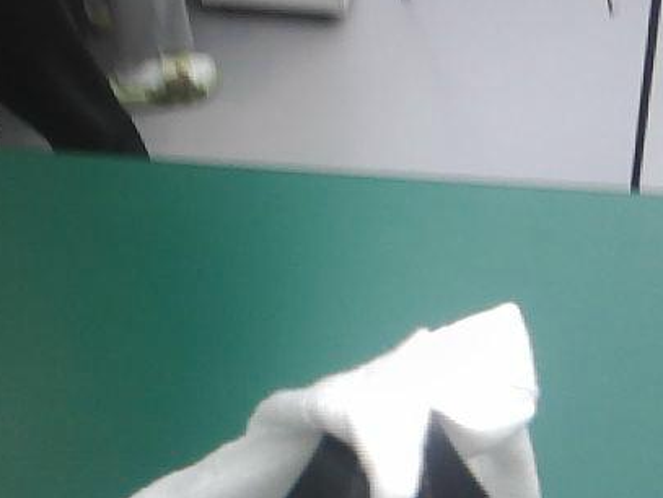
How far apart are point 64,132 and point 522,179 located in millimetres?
936

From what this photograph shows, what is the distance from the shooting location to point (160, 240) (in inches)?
27.15

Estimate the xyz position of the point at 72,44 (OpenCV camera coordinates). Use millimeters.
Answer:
(-353, -280, 1133)

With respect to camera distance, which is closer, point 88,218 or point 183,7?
point 88,218

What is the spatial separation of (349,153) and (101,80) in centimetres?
69.1

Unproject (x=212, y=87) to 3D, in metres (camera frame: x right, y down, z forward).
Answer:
(-0.287, -0.393, 1.977)

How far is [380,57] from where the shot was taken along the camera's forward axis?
198.9 centimetres

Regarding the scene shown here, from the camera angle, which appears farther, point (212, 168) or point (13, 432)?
point (212, 168)

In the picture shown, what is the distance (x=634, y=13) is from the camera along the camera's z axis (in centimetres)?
199.4

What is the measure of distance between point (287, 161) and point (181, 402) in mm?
1250

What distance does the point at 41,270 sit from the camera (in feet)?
2.238

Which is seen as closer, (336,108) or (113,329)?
(113,329)

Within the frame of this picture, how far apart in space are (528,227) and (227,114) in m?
1.357

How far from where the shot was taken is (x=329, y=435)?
0.357 ft

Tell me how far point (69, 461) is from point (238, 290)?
0.574 ft

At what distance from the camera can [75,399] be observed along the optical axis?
0.606m

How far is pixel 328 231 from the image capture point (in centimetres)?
67.9

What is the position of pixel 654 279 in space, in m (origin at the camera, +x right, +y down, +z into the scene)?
(0.253, 0.024, 0.619)

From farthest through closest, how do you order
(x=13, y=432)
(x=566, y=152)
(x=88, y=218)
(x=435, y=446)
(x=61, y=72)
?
(x=566, y=152), (x=61, y=72), (x=88, y=218), (x=13, y=432), (x=435, y=446)

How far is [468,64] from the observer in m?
1.944

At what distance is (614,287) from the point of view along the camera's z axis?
0.619 m

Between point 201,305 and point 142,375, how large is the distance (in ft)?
0.233

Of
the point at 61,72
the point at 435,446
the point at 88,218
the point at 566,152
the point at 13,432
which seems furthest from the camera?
the point at 566,152
